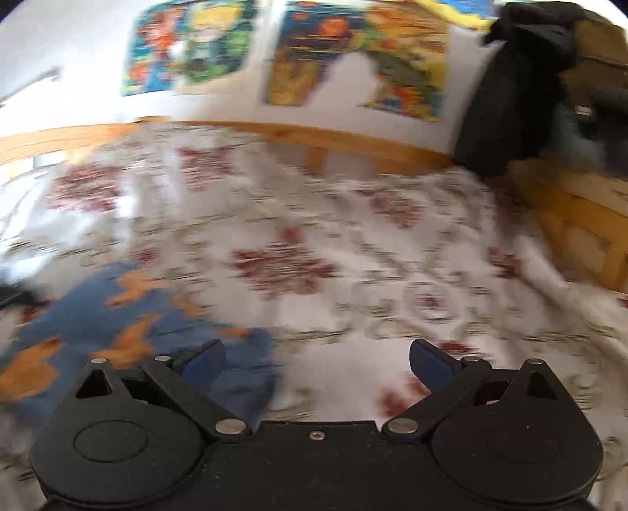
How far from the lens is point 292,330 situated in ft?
0.916

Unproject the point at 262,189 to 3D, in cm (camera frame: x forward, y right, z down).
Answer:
(53.9, -10.5, -15.5)

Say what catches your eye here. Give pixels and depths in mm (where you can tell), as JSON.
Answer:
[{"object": "pants", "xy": [117, 314]}, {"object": "cover", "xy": [392, 256], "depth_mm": 463}]

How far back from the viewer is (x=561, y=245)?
0.458 m

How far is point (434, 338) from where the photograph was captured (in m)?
0.280

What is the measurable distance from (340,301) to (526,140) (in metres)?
0.496

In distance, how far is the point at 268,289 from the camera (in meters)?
0.337

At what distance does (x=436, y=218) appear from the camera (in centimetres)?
47.5

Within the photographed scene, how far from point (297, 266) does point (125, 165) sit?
421 mm

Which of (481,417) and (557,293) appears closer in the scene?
(481,417)

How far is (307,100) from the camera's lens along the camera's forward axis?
755mm

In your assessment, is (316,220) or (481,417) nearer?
(481,417)

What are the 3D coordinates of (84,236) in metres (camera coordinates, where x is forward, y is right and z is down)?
(0.332, -0.348, -0.052)

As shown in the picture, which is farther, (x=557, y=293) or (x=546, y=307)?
(x=546, y=307)

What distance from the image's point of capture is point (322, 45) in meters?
0.679

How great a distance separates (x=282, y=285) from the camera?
347 mm

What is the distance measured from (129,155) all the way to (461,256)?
661mm

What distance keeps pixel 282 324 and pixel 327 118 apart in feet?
2.295
